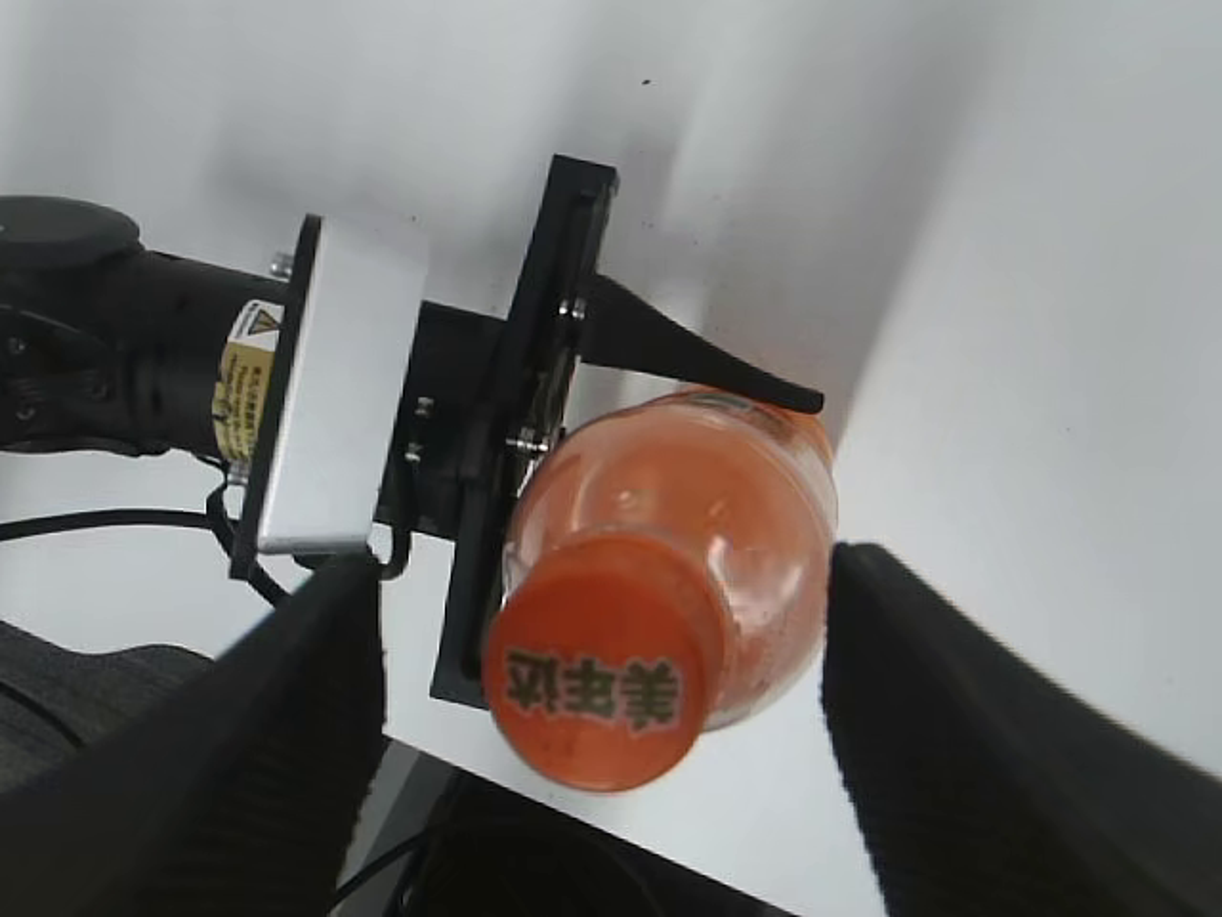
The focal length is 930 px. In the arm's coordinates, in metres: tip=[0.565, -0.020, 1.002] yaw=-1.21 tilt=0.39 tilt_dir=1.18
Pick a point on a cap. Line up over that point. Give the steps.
Cap: pixel (604, 654)
Spot straight below the gripper: (606, 622)
Error right in the picture ~ 0.002 m
Error up in the picture ~ -0.001 m
Picture right, in the arm's axes = (cos(yaw), sin(yaw)) = (cos(-1.21), sin(-1.21)) = (0.353, -0.936)
Picture up, in the arm's axes = (-sin(yaw), cos(yaw)) = (0.936, 0.353)
Move = error right * picture right + error up * picture up = 0.002 * (0.353, -0.936) + (-0.001) * (0.936, 0.353) = (0.000, -0.002) m
Target = tip + move = (0.565, -0.020) + (0.000, -0.002) = (0.565, -0.022) m
Distance to move = sqrt(0.000**2 + (-0.002)**2) = 0.002 m
Lined up already (within 0.02 m)? 0.002 < 0.02, so yes
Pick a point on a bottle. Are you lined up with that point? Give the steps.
Bottle: pixel (669, 545)
Spot straight below the gripper: (606, 622)
Error right in the picture ~ 0.006 m
Error up in the picture ~ 0.008 m
Picture right, in the arm's axes = (cos(yaw), sin(yaw)) = (cos(-1.21), sin(-1.21)) = (0.353, -0.936)
Picture up, in the arm's axes = (-sin(yaw), cos(yaw)) = (0.936, 0.353)
Move = error right * picture right + error up * picture up = 0.006 * (0.353, -0.936) + 0.008 * (0.936, 0.353) = (0.010, -0.003) m
Target = tip + move = (0.565, -0.020) + (0.010, -0.003) = (0.575, -0.023) m
Distance to move = sqrt(0.010**2 + (-0.003)**2) = 0.010 m
Lined up (within 0.02 m)? 0.010 < 0.02, so yes
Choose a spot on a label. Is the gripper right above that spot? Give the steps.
Label: pixel (243, 373)
Spot straight below the gripper: (606, 622)
Error right in the picture ~ -0.130 m
Error up in the picture ~ 0.018 m
Picture right, in the arm's axes = (cos(yaw), sin(yaw)) = (cos(-1.21), sin(-1.21)) = (0.353, -0.936)
Picture up, in the arm's axes = (-sin(yaw), cos(yaw)) = (0.936, 0.353)
Move = error right * picture right + error up * picture up = -0.130 * (0.353, -0.936) + 0.018 * (0.936, 0.353) = (-0.029, 0.128) m
Target = tip + move = (0.565, -0.020) + (-0.029, 0.128) = (0.536, 0.108) m
Distance to move = sqrt((-0.029)**2 + 0.128**2) = 0.131 m
Lined up (within 0.02 m)? 0.131 >= 0.02, so no
